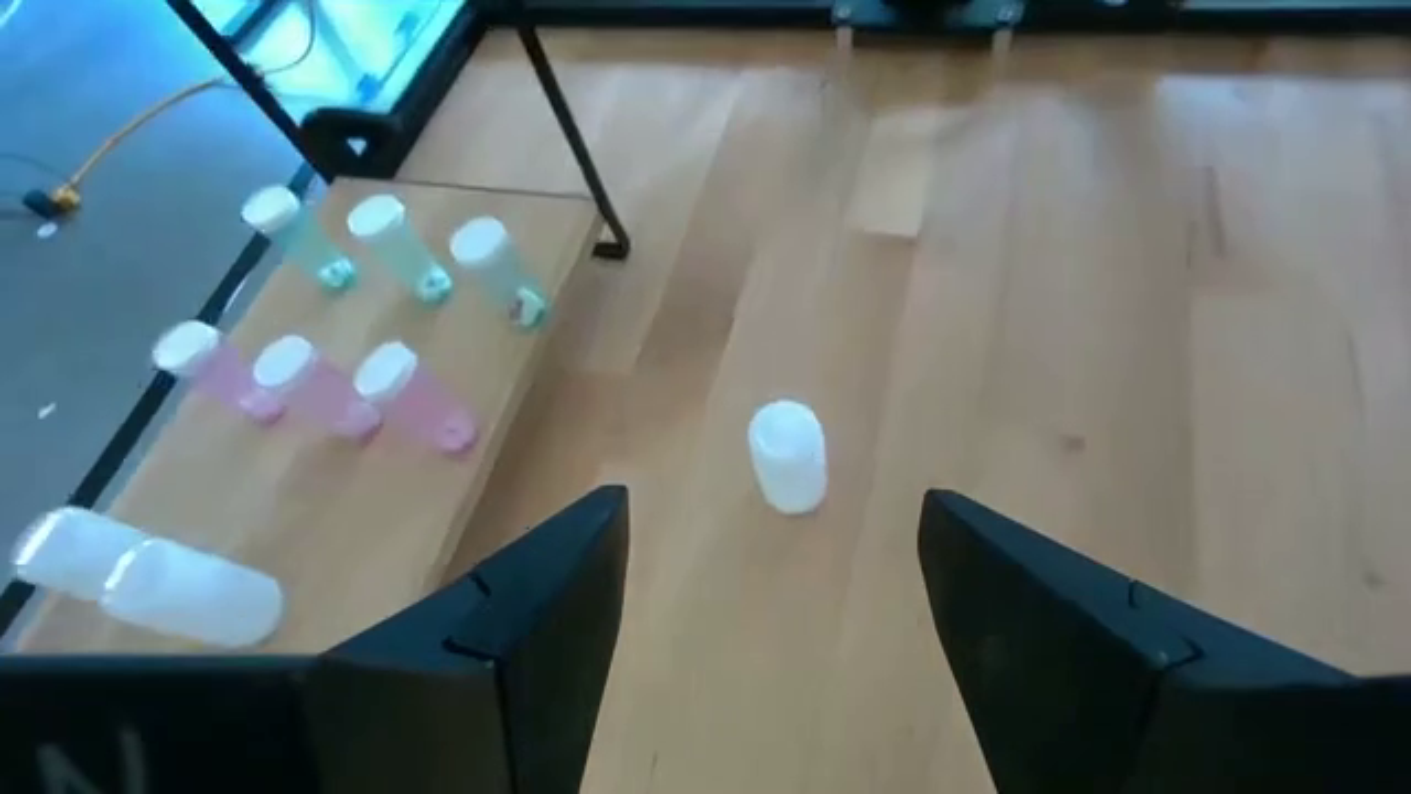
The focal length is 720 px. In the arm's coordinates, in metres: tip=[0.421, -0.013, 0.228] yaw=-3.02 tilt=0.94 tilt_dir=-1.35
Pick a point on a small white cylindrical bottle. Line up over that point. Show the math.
Small white cylindrical bottle: at (179, 592)
Going straight down, the gripper lands at: (815, 748)
Offset right in the picture ~ -0.239 m
Offset up in the picture ~ 0.046 m
Picture right, in the arm's axes = (cos(yaw), sin(yaw)) = (cos(-3.02), sin(-3.02)) = (-0.993, -0.121)
Picture up, in the arm's axes = (-sin(yaw), cos(yaw)) = (0.121, -0.993)
Move = offset right * picture right + offset up * picture up = -0.239 * (-0.993, -0.121) + 0.046 * (0.121, -0.993) = (0.243, -0.017) m
Target = tip + move = (0.421, -0.013) + (0.243, -0.017) = (0.664, -0.030) m
Distance to move = sqrt(0.243**2 + (-0.017)**2) = 0.244 m
Lined up to begin with (within 0.02 m)? 0.244 >= 0.02, so no
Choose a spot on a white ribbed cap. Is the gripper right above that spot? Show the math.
White ribbed cap: at (184, 349)
Going straight down, the gripper lands at: (815, 748)
Offset right in the picture ~ -0.276 m
Offset up in the picture ~ 0.158 m
Picture right, in the arm's axes = (cos(yaw), sin(yaw)) = (cos(-3.02), sin(-3.02)) = (-0.993, -0.121)
Picture up, in the arm's axes = (-sin(yaw), cos(yaw)) = (0.121, -0.993)
Move = offset right * picture right + offset up * picture up = -0.276 * (-0.993, -0.121) + 0.158 * (0.121, -0.993) = (0.293, -0.123) m
Target = tip + move = (0.421, -0.013) + (0.293, -0.123) = (0.714, -0.136) m
Distance to move = sqrt(0.293**2 + (-0.123)**2) = 0.318 m
Lined up (within 0.02 m)? 0.318 >= 0.02, so no
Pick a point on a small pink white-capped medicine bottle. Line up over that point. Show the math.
Small pink white-capped medicine bottle: at (311, 384)
Going straight down, the gripper lands at: (815, 748)
Offset right in the picture ~ -0.211 m
Offset up in the picture ~ 0.138 m
Picture right, in the arm's axes = (cos(yaw), sin(yaw)) = (cos(-3.02), sin(-3.02)) = (-0.993, -0.121)
Picture up, in the arm's axes = (-sin(yaw), cos(yaw)) = (0.121, -0.993)
Move = offset right * picture right + offset up * picture up = -0.211 * (-0.993, -0.121) + 0.138 * (0.121, -0.993) = (0.226, -0.112) m
Target = tip + move = (0.421, -0.013) + (0.226, -0.112) = (0.647, -0.125) m
Distance to move = sqrt(0.226**2 + (-0.112)**2) = 0.252 m
Lined up to begin with (within 0.02 m)? 0.252 >= 0.02, so no
